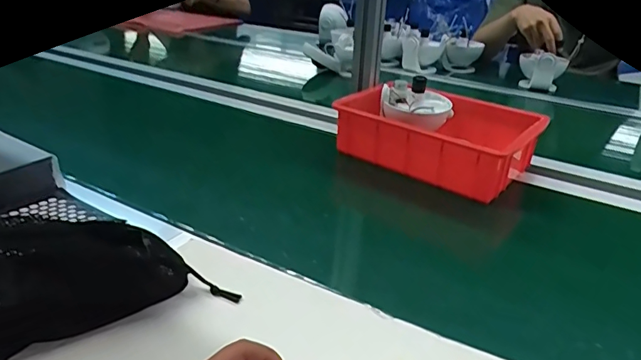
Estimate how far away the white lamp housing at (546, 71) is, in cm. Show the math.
Endpoints: (518, 62), (569, 62)
True span: about 12.6 cm
Span in the image = 569 - 518 = 51 px
Focal length: about 480 px
Depth = focal length * true span / span in the image = 480 * 12.6 / 51 = 118.6 cm
